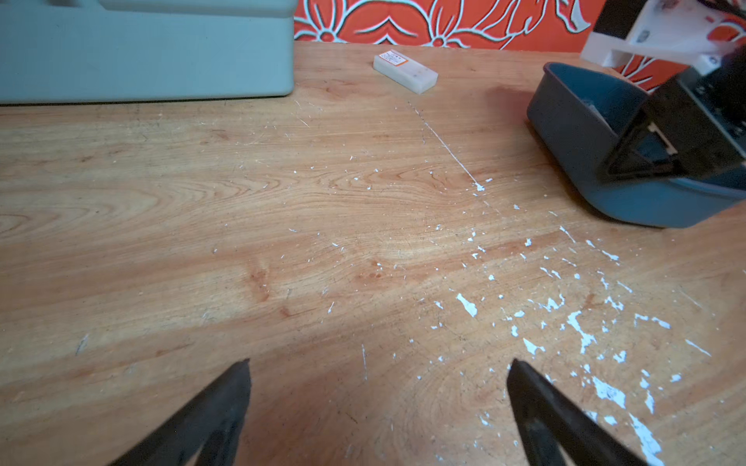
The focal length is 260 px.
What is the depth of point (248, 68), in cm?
29.6
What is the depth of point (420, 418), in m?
0.164
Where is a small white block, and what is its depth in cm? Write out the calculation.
Location: (413, 75)
Edge pixels: (376, 55), (432, 86)
Span in the image = √((432 - 376)² + (86 - 55)²) = 64 px
Physical span ≈ 10.3 cm
Depth = focal length · physical span / span in the image = 260 · 10.3 / 64 = 41.8 cm
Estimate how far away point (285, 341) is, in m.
0.178
